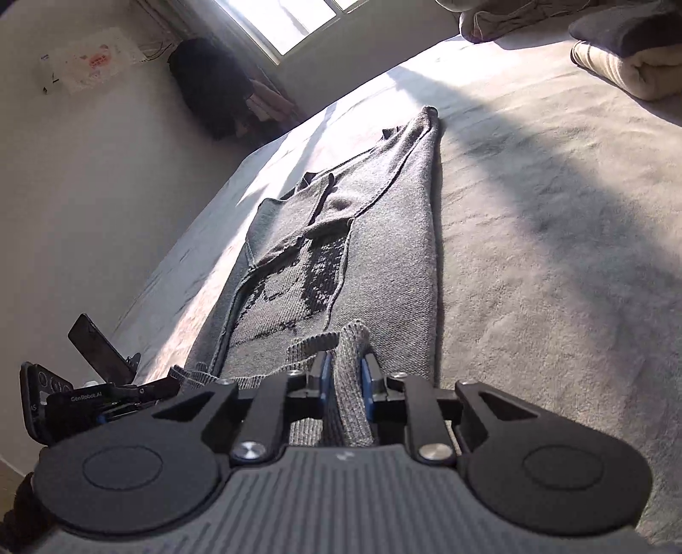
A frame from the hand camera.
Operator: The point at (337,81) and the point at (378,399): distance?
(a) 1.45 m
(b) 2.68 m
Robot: (b) 2.68 m
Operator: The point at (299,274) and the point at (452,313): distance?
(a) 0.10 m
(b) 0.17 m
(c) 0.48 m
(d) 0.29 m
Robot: (b) 0.17 m
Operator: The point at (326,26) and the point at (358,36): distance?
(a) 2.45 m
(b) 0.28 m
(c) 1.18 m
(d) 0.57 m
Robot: (b) 0.28 m
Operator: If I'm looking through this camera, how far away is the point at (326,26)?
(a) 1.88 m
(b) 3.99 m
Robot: (a) 1.88 m
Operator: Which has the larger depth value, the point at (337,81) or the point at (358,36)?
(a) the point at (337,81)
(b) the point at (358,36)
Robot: (a) the point at (337,81)
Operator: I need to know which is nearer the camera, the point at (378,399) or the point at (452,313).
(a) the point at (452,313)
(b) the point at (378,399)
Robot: (b) the point at (378,399)
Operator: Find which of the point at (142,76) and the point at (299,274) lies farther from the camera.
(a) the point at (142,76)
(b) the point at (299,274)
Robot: (a) the point at (142,76)
